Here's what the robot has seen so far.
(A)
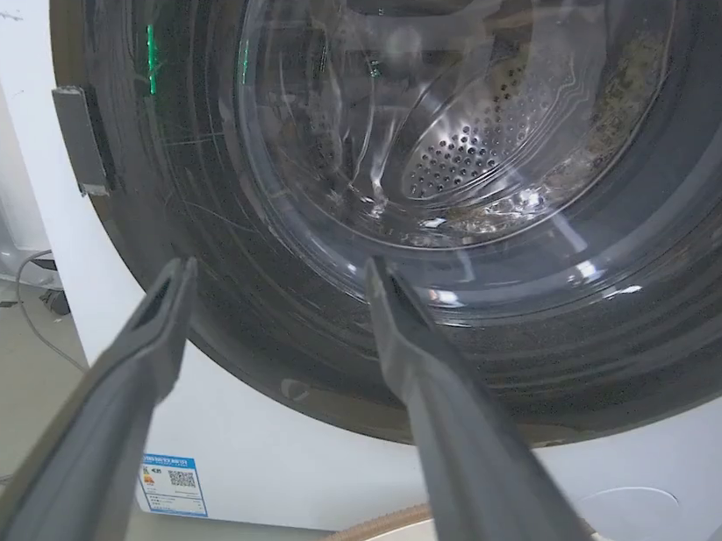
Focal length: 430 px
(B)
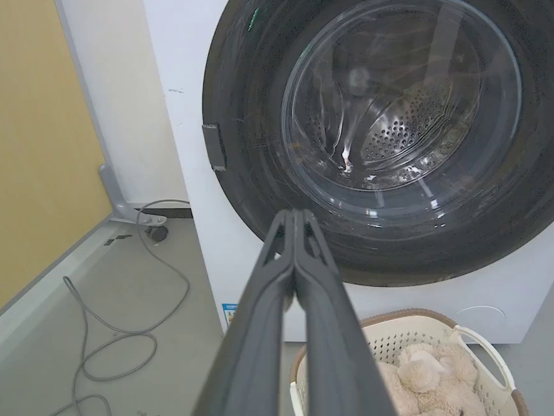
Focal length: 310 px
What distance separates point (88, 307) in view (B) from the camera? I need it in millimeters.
About 840 millimeters.
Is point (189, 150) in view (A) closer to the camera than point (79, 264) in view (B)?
Yep.
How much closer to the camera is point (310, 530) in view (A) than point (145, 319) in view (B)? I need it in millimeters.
289 millimeters.
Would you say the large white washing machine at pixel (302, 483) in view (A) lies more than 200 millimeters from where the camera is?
Yep.
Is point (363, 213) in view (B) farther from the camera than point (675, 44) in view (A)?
Yep.
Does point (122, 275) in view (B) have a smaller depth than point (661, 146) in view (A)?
Nope.
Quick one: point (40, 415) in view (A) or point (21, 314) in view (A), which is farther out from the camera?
Point (21, 314) in view (A).
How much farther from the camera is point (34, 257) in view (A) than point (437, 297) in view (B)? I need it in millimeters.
318 millimeters.
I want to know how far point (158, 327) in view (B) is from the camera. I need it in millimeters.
About 755 millimeters.
